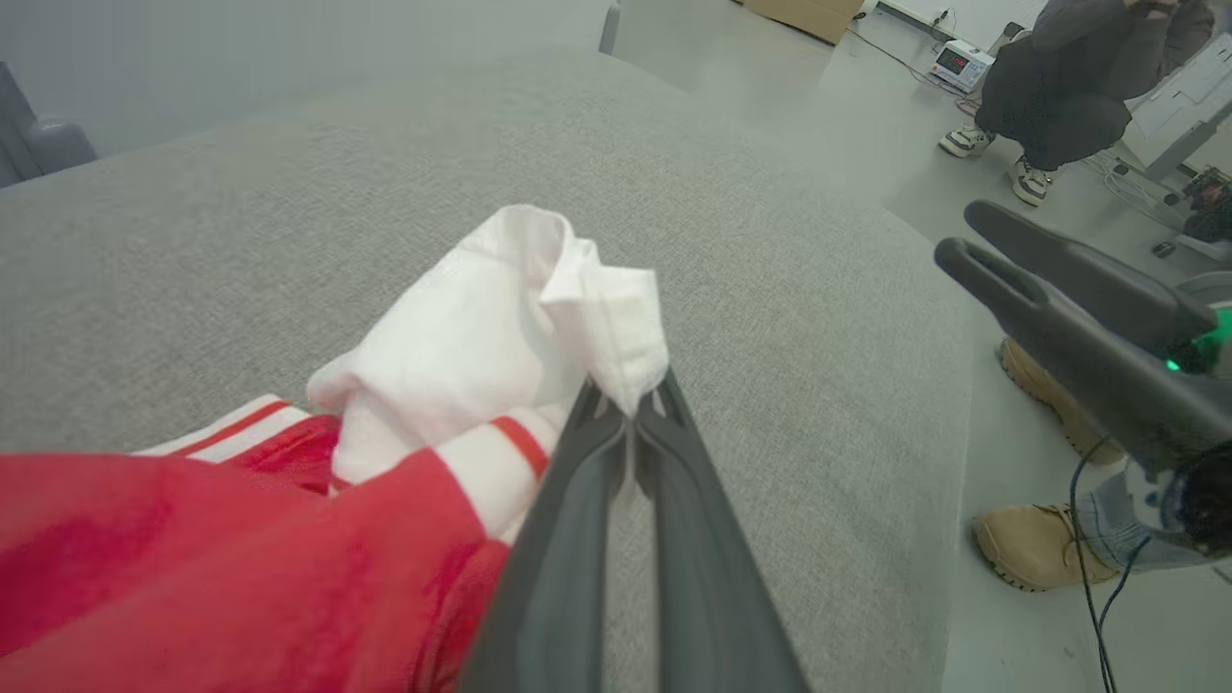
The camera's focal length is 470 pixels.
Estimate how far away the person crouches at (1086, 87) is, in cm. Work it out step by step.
Actual size ≈ 42.6 cm
Edges: (1027, 34), (1127, 125)
Apparent size = sqrt((1127 - 1027)^2 + (125 - 34)^2) = 135 px
Depth = focal length * actual size / apparent size = 470 * 42.6 / 135 = 148.3 cm
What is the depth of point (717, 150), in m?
0.402
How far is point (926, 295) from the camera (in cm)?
36.0
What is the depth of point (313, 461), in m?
0.149
